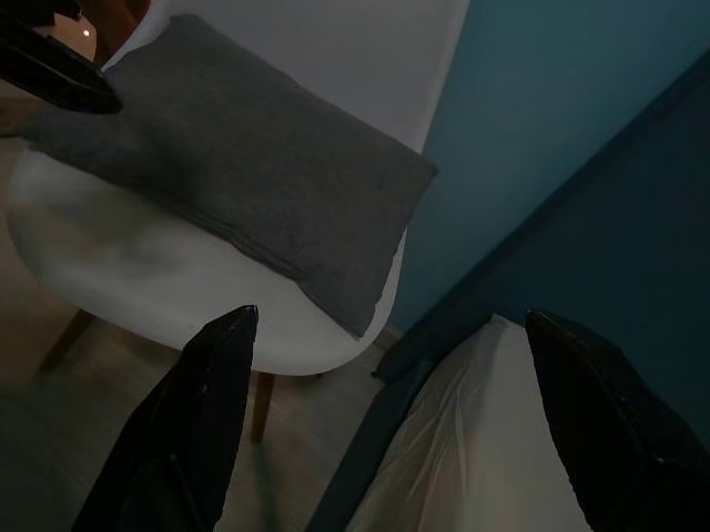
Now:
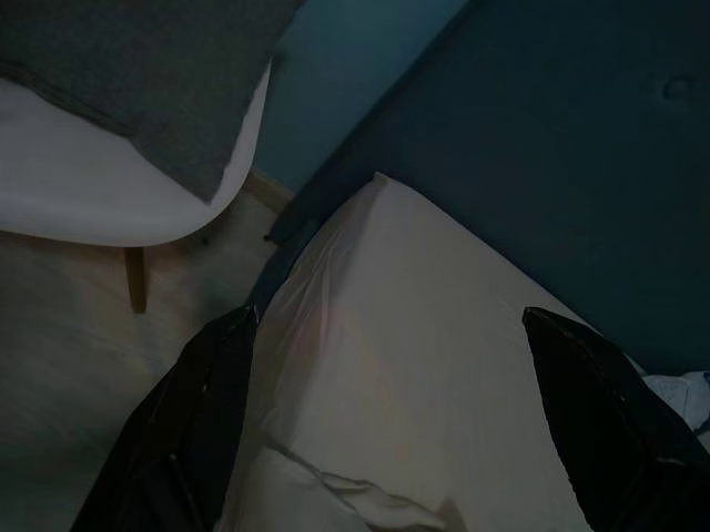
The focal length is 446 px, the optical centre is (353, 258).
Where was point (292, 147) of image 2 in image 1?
[406, 290]
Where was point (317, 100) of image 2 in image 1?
[434, 248]
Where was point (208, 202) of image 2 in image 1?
[359, 337]
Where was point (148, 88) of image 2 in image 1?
[324, 242]
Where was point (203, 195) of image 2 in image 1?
[357, 331]
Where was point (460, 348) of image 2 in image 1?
hidden
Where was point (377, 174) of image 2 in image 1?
[495, 316]
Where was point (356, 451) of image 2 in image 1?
out of view
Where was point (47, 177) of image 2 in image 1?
hidden
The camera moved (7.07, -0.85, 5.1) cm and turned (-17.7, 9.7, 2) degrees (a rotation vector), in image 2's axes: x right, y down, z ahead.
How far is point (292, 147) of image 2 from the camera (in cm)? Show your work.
Match in image 1: (406, 290)
Lens distortion: small
Without the rotation = (406, 290) rotated by (17.7, -9.7, -2) degrees = (329, 149)
Shift in x = 329 - 292 = 37 px
Pixels from centre = 329 - 353 = -24 px
Depth = (focal length * move right - pixels from centre * move ahead) / shift = (446 * 7.07 - (-24) * 5.1) / 37 = (3153.22 - (-122.4)) / 37 = 3275.62 / 37 = 88.5 cm
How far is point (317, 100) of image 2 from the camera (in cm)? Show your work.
Match in image 1: (434, 248)
Lens distortion: small
Without the rotation = (434, 248) rotated by (17.7, -9.7, -2) degrees = (357, 104)
Shift in x = 357 - 317 = 40 px
Pixels from centre = 357 - 353 = 4 px
Depth = (focal length * move right - pixels from centre * move ahead) / shift = (446 * 7.07 - 4 * 5.1) / 40 = (3153.22 - 20.4) / 40 = 3132.82 / 40 = 78.3 cm
